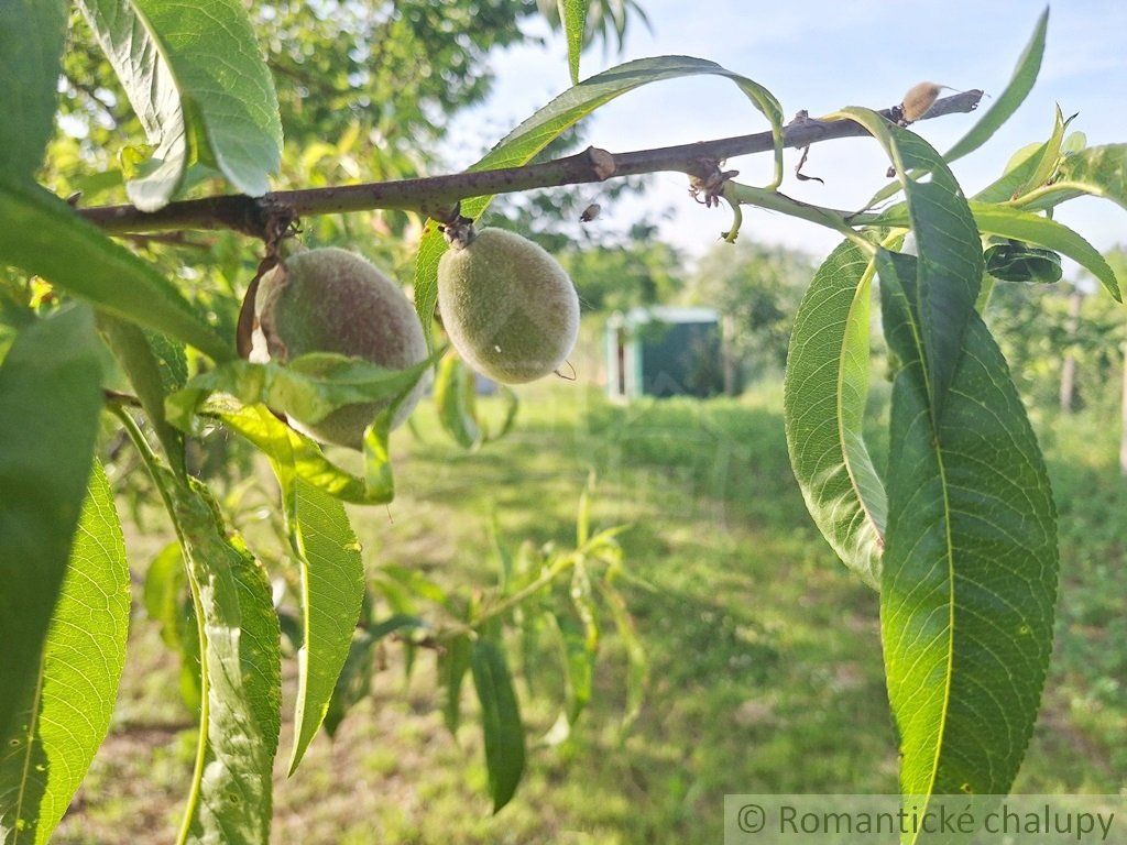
How wide is the green leaf at <964, 562>, so I know how far to open the claw?
Answer:
1.2 in
I need the actual distance from the tree branch at <484, 178> to the green unripe peach at <339, 327>, not the on-screen one.
Answer:
1.8 in
What's the minimum gripper opening that fits around the green unripe peach at <339, 327>?
Answer:
1.4 in
Can you tell how far the green unripe peach at <339, 327> is from the camera?
Answer:
10.6 in
